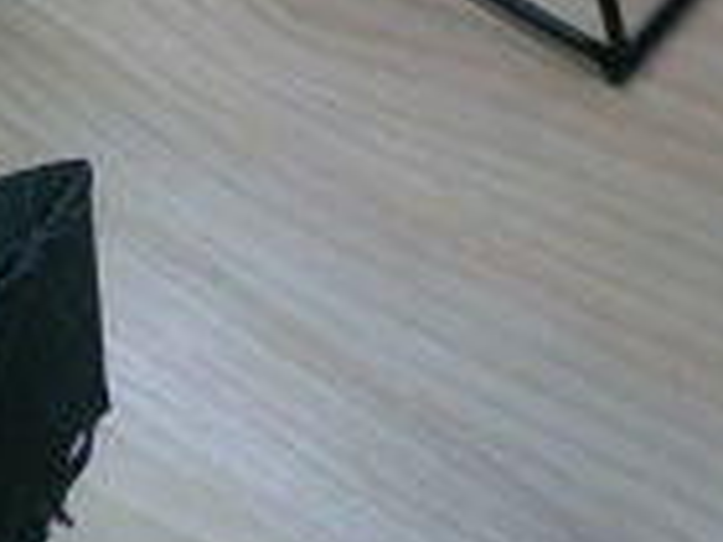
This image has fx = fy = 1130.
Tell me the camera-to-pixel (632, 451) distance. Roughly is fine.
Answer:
Around 6 in.
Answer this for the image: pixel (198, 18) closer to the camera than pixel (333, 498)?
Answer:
Nope.
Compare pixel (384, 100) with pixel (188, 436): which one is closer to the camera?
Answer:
Pixel (188, 436).
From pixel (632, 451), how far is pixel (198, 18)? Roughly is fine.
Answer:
Around 4 in.
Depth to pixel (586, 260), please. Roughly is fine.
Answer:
Around 7 in.
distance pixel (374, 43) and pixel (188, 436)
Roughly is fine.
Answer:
Around 3 in.
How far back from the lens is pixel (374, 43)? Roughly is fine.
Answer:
Around 8 in.
